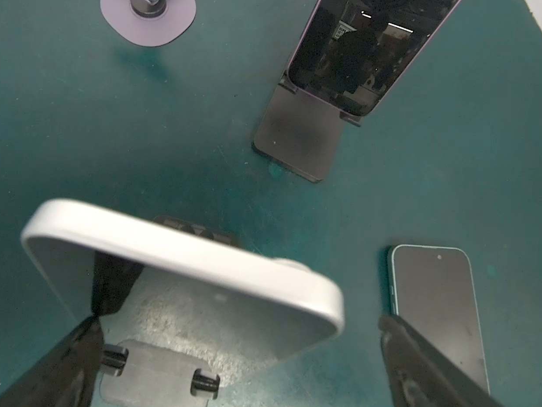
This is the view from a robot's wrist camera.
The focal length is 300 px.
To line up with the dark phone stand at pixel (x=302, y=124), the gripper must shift right.
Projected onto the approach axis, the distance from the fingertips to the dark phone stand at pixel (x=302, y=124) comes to 7.5 in.
